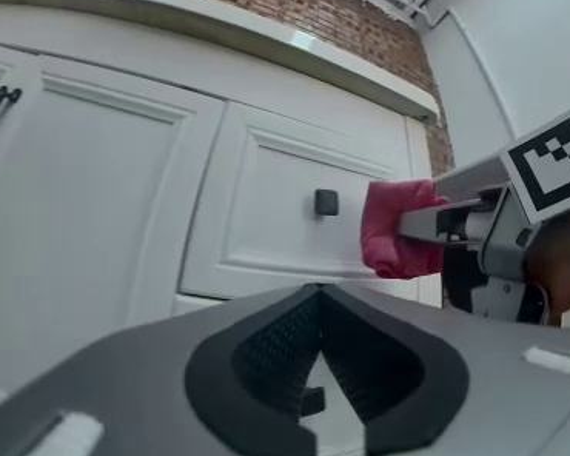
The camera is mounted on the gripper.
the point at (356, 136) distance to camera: 0.313 m.
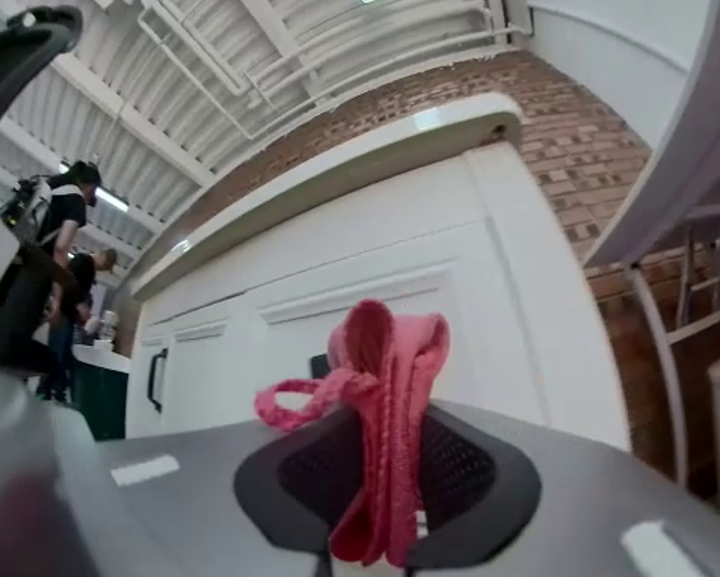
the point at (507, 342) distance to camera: 0.131 m.
